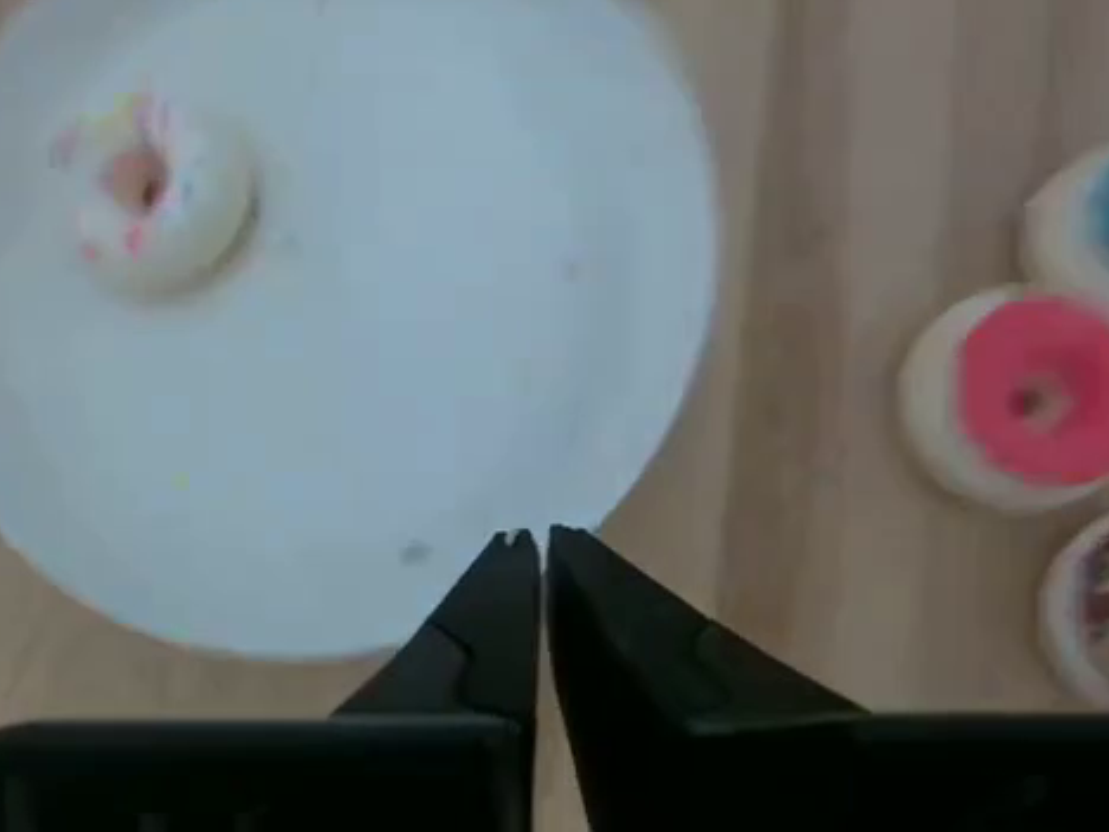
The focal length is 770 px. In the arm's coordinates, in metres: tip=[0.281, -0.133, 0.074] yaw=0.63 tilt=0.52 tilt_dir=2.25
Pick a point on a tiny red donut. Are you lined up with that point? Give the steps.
Tiny red donut: at (1041, 349)
Where the gripper would land: (514, 545)
Error right in the picture ≈ 0.113 m
Error up in the picture ≈ 0.040 m
Picture right, in the arm's axes = (cos(yaw), sin(yaw)) = (cos(0.63), sin(0.63)) = (0.808, 0.589)
Picture up, in the arm's axes = (-sin(yaw), cos(yaw)) = (-0.589, 0.808)
Move = error right × picture right + error up × picture up = 0.113 × (0.808, 0.589) + 0.040 × (-0.589, 0.808) = (0.068, 0.099) m
New position = tip + move = (0.281, -0.133) + (0.068, 0.099) = (0.349, -0.034) m
Length of the move = √(0.068² + 0.099²) = 0.120 m
Lined up (within 0.02 m)? 0.120 ≥ 0.02, so no
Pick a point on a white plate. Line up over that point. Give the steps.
White plate: at (252, 453)
Where the gripper would land: (514, 545)
Error right in the picture ≈ -0.065 m
Error up in the picture ≈ 0.023 m
Picture right, in the arm's axes = (cos(yaw), sin(yaw)) = (cos(0.63), sin(0.63)) = (0.808, 0.589)
Picture up, in the arm's axes = (-sin(yaw), cos(yaw)) = (-0.589, 0.808)
Move = error right × picture right + error up × picture up = -0.065 × (0.808, 0.589) + 0.023 × (-0.589, 0.808) = (-0.066, -0.020) m
New position = tip + move = (0.281, -0.133) + (-0.066, -0.020) = (0.215, -0.153) m
Length of the move = √((-0.066)² + (-0.020)²) = 0.069 m
Lined up already (within 0.02 m)? 0.069 ≥ 0.02, so no
